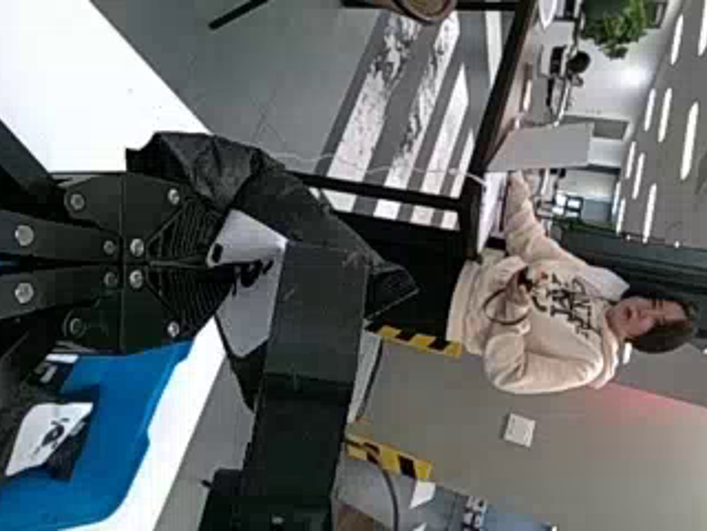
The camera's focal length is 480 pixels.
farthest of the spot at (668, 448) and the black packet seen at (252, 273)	the spot at (668, 448)
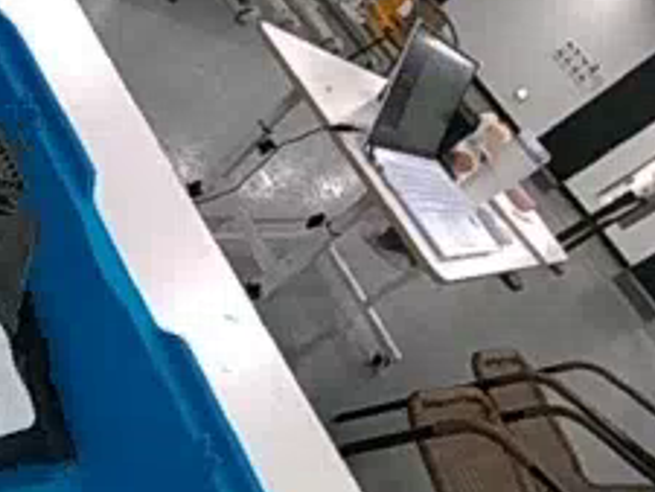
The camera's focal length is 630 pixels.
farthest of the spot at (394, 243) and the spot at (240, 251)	the spot at (240, 251)
